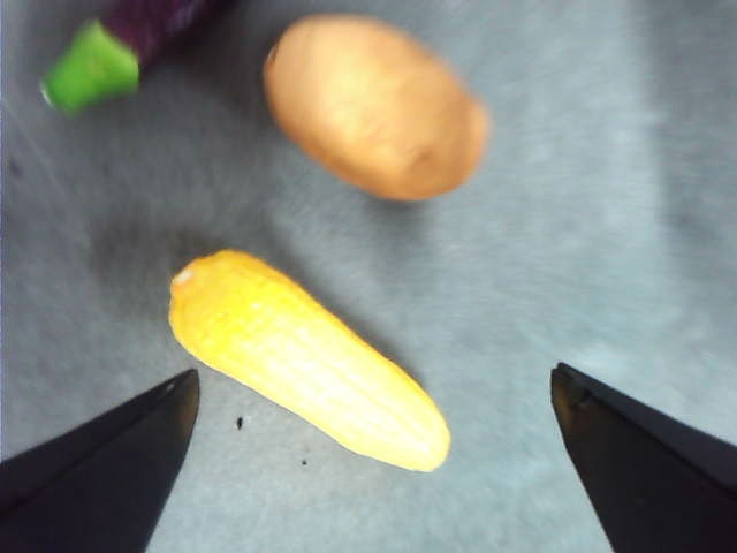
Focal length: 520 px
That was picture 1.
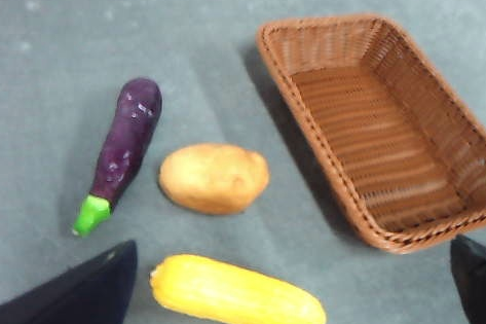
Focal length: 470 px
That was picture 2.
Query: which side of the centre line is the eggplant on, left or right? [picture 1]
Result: left
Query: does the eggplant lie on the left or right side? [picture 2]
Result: left
